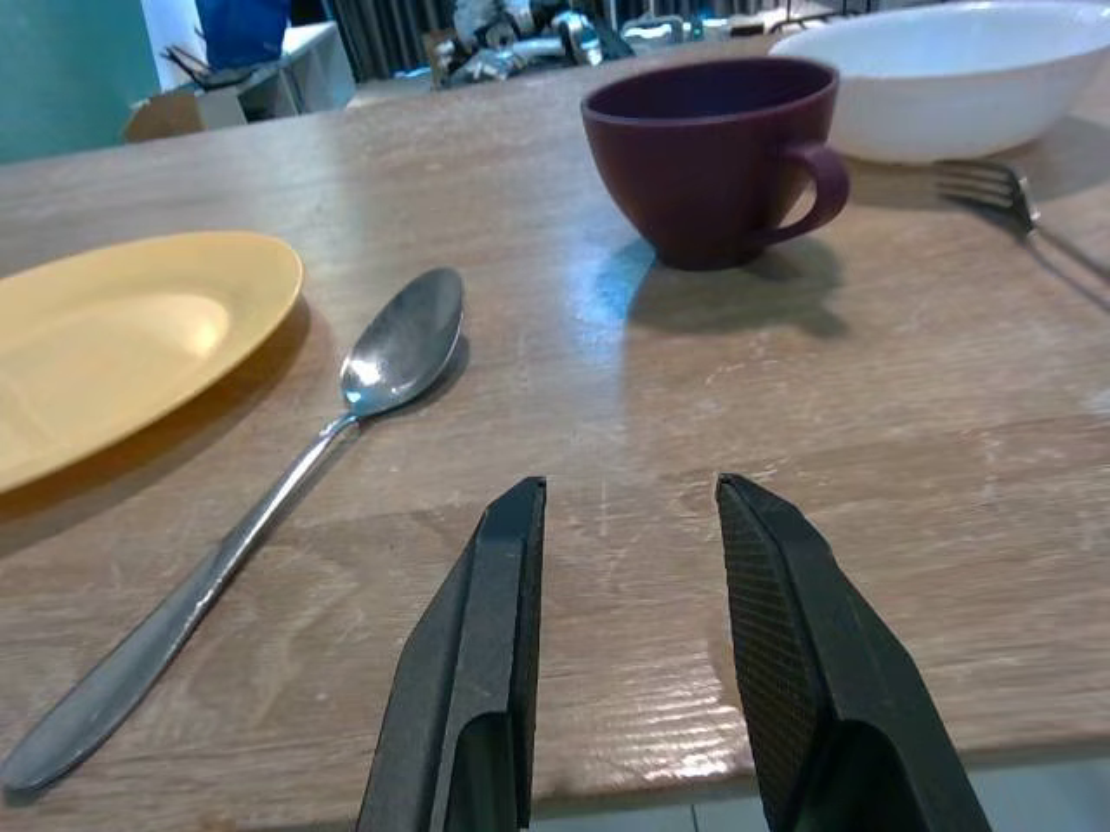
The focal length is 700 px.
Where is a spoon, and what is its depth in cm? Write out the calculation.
Position in the image: (328, 434)
Edge pixels: (34, 794), (462, 284)
Size in pixels = √((462 − 34)² + (794 − 284)²) = 666 px
Real size ≈ 19.5 cm
Distance from the camera = focal length × real size ÷ size in pixels = 700 × 19.5 ÷ 666 = 20.5 cm
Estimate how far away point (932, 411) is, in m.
0.192
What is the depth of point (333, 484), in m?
0.204
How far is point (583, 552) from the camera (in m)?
0.171
